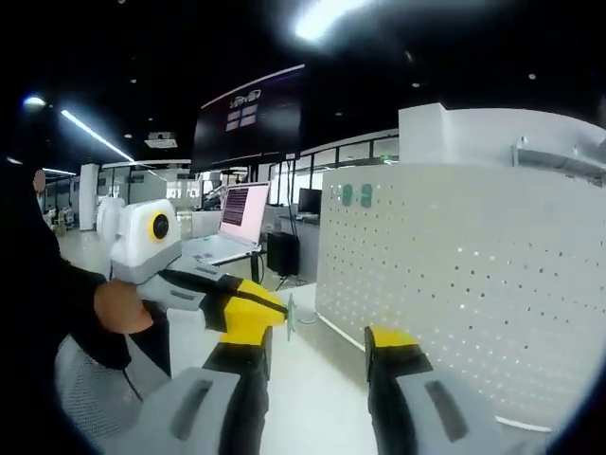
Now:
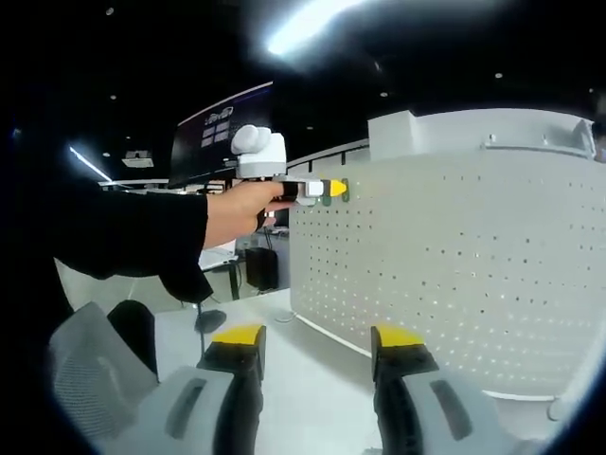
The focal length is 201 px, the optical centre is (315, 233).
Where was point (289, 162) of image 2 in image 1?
[315, 147]
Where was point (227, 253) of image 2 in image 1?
[251, 244]
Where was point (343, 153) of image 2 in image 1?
[371, 141]
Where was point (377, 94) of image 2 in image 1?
[409, 84]
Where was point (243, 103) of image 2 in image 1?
[272, 87]
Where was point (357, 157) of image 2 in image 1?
[386, 146]
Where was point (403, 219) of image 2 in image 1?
[448, 235]
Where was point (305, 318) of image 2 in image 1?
[329, 321]
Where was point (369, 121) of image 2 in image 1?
[400, 111]
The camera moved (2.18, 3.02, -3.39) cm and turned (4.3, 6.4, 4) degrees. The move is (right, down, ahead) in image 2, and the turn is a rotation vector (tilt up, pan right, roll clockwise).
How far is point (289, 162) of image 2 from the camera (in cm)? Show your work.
Match in image 1: (315, 147)
Lens distortion: small
Corrected for the turn = (315, 147) rotated by (-4.3, -6.4, -4) degrees = (287, 165)
Shift in y = 165 - 162 = 3 px, too small to triangulate
Depth by eye ≈ 503.1 cm
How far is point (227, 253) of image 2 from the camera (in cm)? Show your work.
Match in image 1: (251, 244)
Lens distortion: too large to triangulate
Depth by eye ≈ 71.6 cm
